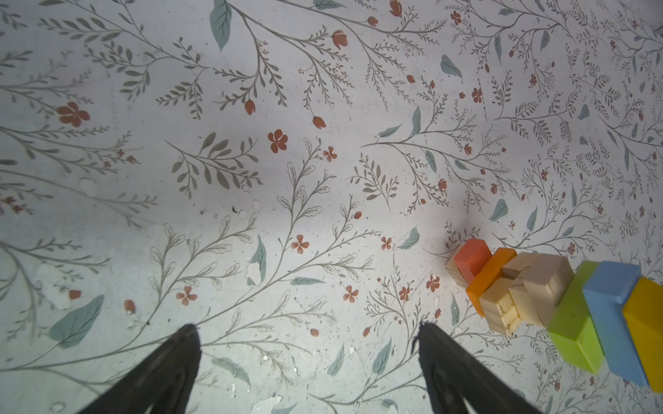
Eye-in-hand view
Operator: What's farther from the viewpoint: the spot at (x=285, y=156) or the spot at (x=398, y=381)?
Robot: the spot at (x=398, y=381)
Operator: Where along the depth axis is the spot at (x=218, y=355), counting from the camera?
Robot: 16.8 cm
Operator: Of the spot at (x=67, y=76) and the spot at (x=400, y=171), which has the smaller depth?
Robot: the spot at (x=67, y=76)
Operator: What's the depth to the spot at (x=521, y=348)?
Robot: 27.8 cm
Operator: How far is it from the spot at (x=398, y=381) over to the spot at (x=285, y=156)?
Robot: 21.9 cm
